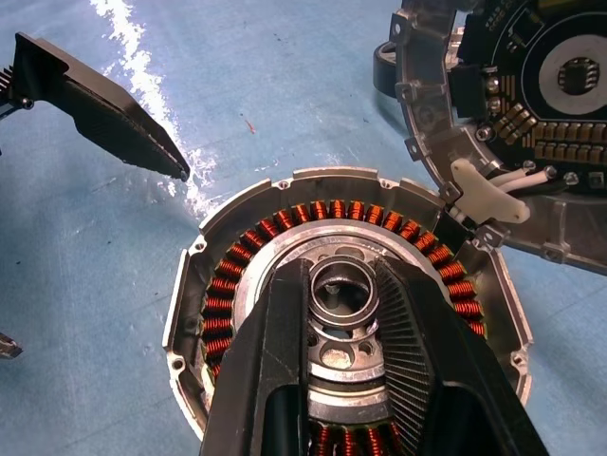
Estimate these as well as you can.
pixel (115, 311)/pixel (495, 305) farther from lens: pixel (115, 311)
more remote of pixel (152, 333) and pixel (271, 245): pixel (152, 333)
pixel (591, 298) or pixel (215, 355) farther away: pixel (591, 298)
distance from camera to pixel (394, 290): 9 cm
d(pixel (152, 333), pixel (495, 305)): 11 cm
distance from pixel (115, 311) to pixel (215, 355): 6 cm
d(pixel (591, 298), pixel (271, 245)): 12 cm
